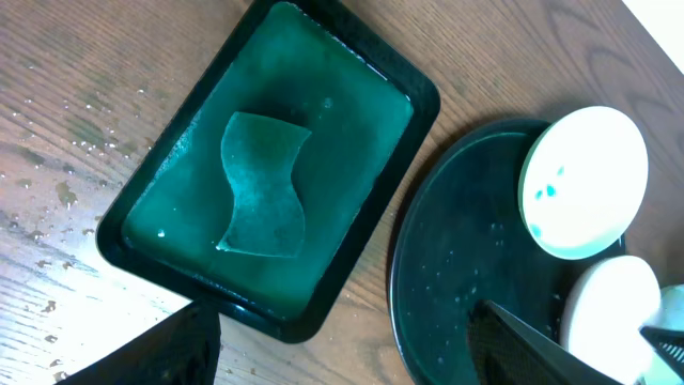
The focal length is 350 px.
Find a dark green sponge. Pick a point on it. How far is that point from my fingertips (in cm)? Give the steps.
Where the fingertips would meet: pixel (340, 316), depth ≈ 9.5 cm
Dark green sponge: pixel (262, 142), depth ≈ 29.0 cm
Ahead = object depth − fingertip depth = 29.0 − 9.5 = 19.5 cm
Right of the fingertips ≈ -6.7 cm
Down from the fingertips ≈ -7.6 cm
Total distance = √(ahead² + right² + down²) = √(19.5² + (-6.7)² + (-7.6)²) = 22.0 cm
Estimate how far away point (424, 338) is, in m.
0.38
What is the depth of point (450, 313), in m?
0.39
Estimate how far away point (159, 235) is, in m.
0.28
